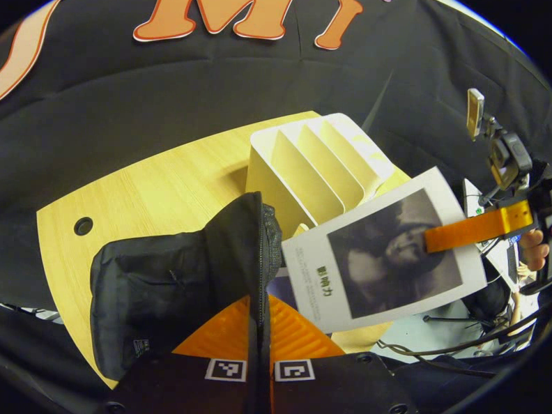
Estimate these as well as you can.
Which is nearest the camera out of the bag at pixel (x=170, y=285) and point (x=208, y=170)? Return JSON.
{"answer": "bag at pixel (x=170, y=285)"}
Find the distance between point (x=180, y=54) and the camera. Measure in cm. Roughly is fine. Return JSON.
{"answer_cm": 33}
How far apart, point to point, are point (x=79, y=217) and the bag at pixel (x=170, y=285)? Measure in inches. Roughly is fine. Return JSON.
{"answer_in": 14}
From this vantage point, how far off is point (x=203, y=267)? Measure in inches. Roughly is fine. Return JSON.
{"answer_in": 14}
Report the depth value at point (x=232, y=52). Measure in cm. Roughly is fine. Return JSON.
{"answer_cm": 39}
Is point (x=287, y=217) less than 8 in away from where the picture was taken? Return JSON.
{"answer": false}
